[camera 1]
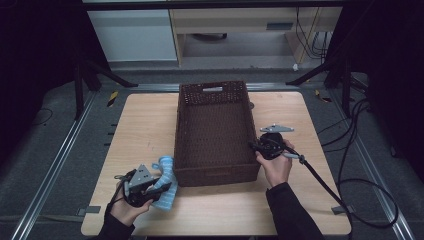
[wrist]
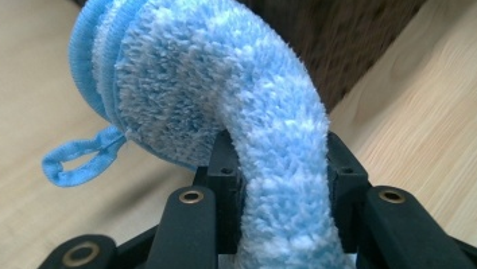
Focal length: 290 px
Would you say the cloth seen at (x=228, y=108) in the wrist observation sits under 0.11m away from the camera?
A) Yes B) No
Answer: A)
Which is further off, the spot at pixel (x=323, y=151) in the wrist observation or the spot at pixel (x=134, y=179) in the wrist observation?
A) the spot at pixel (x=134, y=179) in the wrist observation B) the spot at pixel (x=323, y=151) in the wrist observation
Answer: A)
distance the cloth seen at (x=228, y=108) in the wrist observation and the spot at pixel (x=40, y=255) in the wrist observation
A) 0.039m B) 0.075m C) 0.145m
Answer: C)
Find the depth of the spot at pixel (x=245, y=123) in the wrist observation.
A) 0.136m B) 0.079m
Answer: B)
